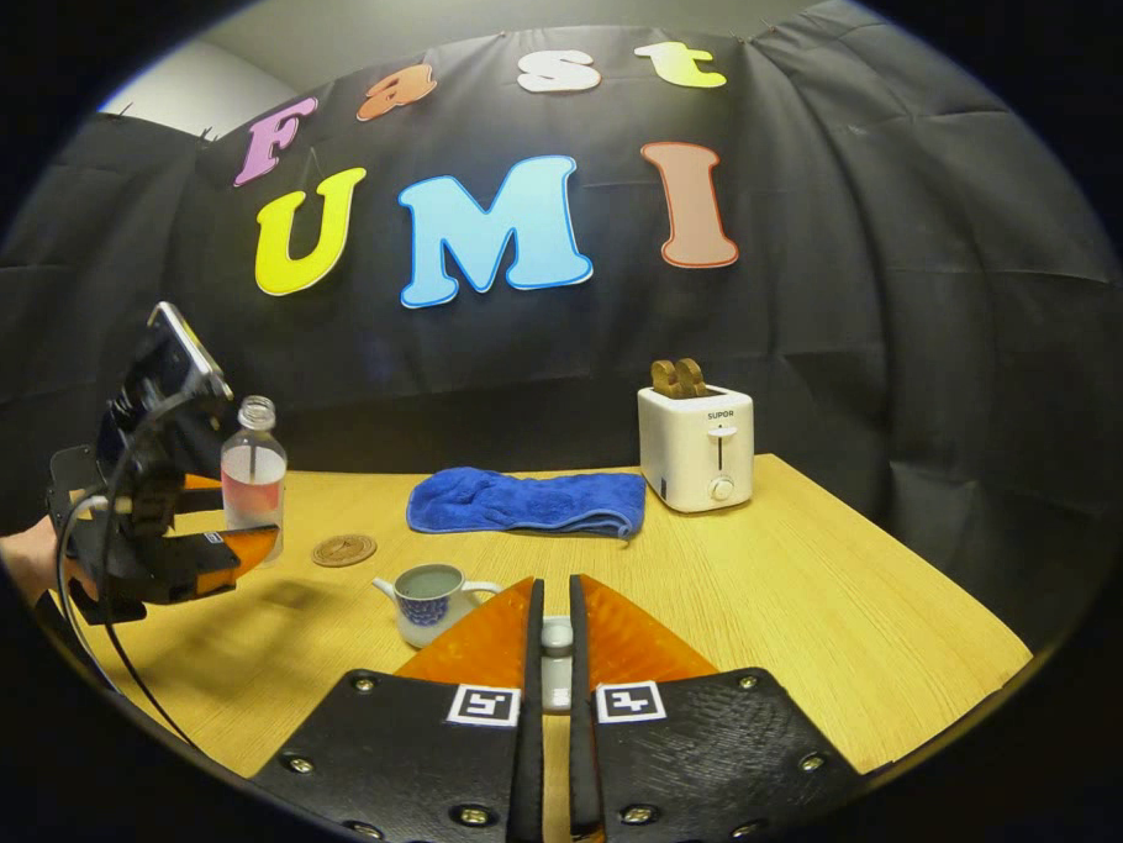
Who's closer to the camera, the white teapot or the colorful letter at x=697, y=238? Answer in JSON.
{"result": "white teapot"}
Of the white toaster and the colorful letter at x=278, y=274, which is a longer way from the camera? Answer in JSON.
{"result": "colorful letter"}
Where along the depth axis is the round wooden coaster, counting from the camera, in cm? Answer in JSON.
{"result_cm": 42.9}
